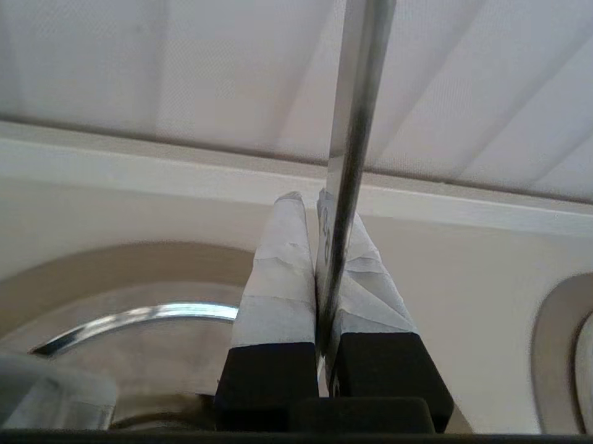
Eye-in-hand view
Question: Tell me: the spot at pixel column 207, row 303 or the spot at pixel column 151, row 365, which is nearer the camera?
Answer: The spot at pixel column 151, row 365

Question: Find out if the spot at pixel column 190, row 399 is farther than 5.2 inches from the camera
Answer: Yes

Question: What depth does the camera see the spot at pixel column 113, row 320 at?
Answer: 8.1 inches

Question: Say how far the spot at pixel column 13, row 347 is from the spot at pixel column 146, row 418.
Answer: 2.8 inches

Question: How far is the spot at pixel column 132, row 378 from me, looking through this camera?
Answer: 7.5 inches

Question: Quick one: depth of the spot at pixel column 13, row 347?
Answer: 7.0 inches

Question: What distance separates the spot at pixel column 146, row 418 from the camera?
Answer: 7.1 inches

